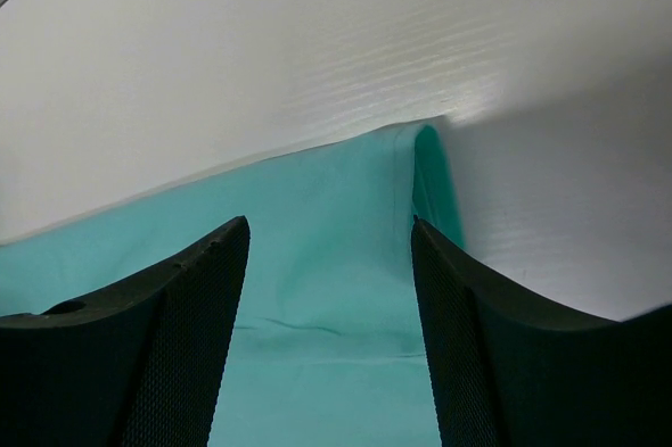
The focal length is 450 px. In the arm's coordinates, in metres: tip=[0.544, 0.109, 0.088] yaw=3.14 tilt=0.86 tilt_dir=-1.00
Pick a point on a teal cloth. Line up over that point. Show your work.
Teal cloth: pixel (327, 367)
Where the gripper would land: (406, 192)
Gap right in the picture ≈ -0.049 m
Gap up in the picture ≈ -0.109 m
Picture right, in the arm's axes = (cos(yaw), sin(yaw)) = (cos(3.14), sin(3.14)) = (-1.000, 0.002)
Picture up, in the arm's axes = (-sin(yaw), cos(yaw)) = (-0.002, -1.000)
Move = gap right × picture right + gap up × picture up = -0.049 × (-1.000, 0.002) + (-0.109) × (-0.002, -1.000) = (0.049, 0.109) m
Goal = tip + move = (0.544, 0.109) + (0.049, 0.109) = (0.593, 0.218) m
Length of the move = √(0.049² + 0.109²) = 0.120 m
Already lined up (within 0.02 m)? 0.120 ≥ 0.02, so no
